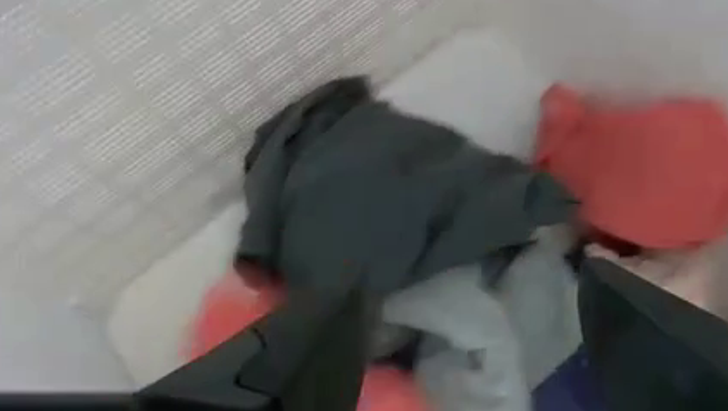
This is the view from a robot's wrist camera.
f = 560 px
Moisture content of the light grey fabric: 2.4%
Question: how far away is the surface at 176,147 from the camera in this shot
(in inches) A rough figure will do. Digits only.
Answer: 12

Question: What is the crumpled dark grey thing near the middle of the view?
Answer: A piece of cloth, likely a garment

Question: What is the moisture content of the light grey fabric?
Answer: The light grey fabric has a moisture content of 2.4%.

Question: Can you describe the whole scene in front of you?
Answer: I'm looking into a pale container with a textured wall, holding a loose pile of crumpled fabric. There are dark grey, light grey and coral red pieces, with a bit of dark blue near the bottom. My dark gripper fingers show at the lower edge, and the view is blurry.

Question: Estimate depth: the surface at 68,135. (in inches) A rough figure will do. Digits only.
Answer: 11

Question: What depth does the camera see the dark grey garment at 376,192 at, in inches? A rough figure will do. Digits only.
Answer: 11

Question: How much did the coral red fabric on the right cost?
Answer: Can't tell its price from the view

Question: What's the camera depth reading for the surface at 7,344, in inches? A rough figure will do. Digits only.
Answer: 11

